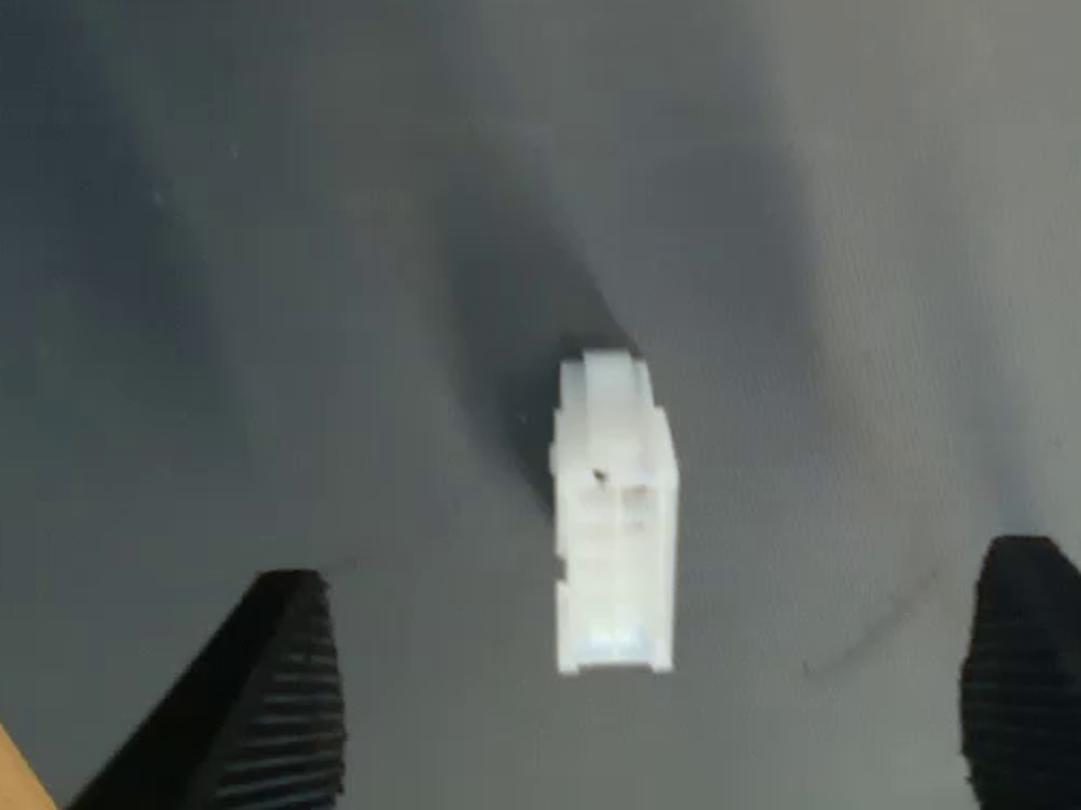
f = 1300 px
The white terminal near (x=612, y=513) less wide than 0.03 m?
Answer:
Yes
